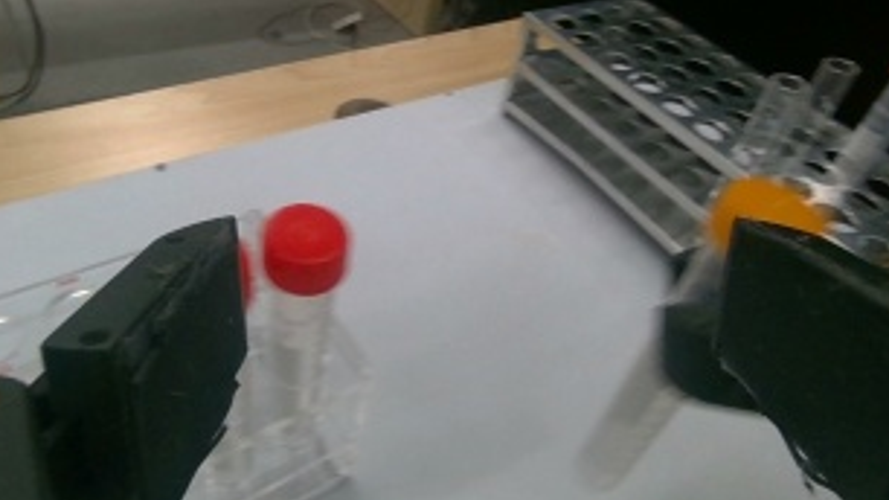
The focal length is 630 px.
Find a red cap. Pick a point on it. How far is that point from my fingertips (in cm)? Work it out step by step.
Where the fingertips would meet: at (470, 255), depth: about 11.2 cm
Red cap: at (306, 231), depth: about 14.7 cm
Forward = object depth - fingertip depth = 14.7 - 11.2 = 3.5 cm
Right of the fingertips: about -3.5 cm
Down from the fingertips: about -0.5 cm
Distance = sqrt(forward^2 + right^2 + down^2) = sqrt(3.5^2 + (-3.5)^2 + (-0.5)^2) = 5.0 cm
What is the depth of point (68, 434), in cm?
6.5
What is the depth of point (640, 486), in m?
0.26
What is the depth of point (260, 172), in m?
0.35
